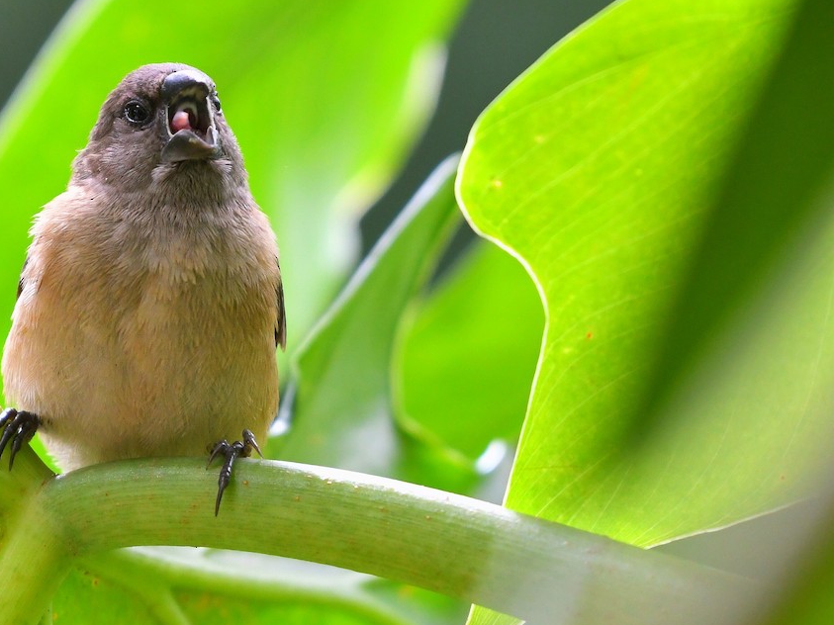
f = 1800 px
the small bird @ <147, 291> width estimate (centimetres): 5
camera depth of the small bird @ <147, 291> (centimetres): 32
